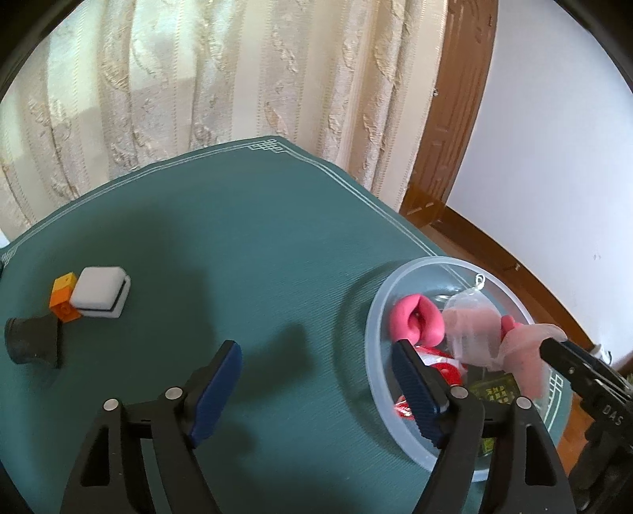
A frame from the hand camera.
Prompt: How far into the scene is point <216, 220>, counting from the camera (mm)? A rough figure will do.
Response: around 285 mm

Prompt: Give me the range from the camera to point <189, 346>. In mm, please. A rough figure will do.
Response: around 179 mm

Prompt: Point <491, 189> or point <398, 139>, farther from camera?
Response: point <491, 189>

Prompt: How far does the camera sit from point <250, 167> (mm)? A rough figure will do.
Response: around 396 mm

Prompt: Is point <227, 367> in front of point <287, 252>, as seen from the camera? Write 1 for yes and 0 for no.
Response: 1

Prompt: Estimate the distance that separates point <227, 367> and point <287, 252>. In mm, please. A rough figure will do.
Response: around 185 mm

